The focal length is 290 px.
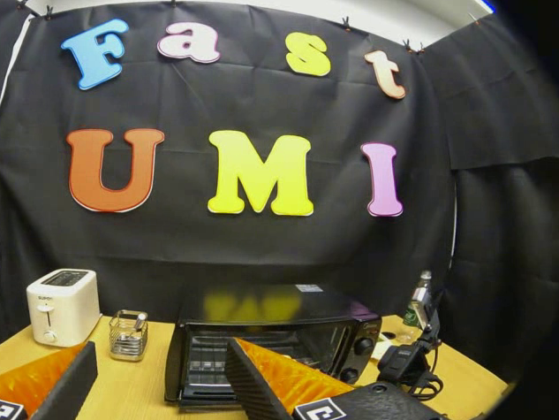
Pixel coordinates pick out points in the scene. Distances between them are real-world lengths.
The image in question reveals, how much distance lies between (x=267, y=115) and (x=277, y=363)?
873 millimetres

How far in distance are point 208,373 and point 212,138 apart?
0.698 metres

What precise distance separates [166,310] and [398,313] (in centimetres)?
87.2

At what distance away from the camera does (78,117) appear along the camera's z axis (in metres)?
0.667

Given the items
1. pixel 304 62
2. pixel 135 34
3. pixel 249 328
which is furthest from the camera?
pixel 304 62

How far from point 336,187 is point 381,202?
0.182 m

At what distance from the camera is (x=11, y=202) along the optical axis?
1.814 ft

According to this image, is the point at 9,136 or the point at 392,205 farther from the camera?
the point at 392,205

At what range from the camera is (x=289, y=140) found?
89.0 centimetres

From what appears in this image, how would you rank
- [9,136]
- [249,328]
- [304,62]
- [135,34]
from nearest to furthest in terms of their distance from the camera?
1. [249,328]
2. [9,136]
3. [135,34]
4. [304,62]

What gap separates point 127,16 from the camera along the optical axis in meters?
0.720

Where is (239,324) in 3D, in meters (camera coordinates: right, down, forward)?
(-0.041, 0.163, 0.332)

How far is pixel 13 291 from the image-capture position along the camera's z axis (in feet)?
1.797

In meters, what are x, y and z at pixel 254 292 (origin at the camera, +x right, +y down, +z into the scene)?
(-0.038, 0.168, 0.496)

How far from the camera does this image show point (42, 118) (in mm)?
595

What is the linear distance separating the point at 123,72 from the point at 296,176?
0.676 m

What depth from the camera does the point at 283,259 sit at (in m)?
0.831

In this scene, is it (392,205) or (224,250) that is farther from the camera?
(392,205)

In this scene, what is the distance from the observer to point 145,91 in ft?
2.455

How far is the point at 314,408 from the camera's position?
0.072 meters

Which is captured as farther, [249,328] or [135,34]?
[135,34]

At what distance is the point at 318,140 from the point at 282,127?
5.11 inches

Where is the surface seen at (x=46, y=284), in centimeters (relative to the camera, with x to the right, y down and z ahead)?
(-43.3, 16.7, 38.6)
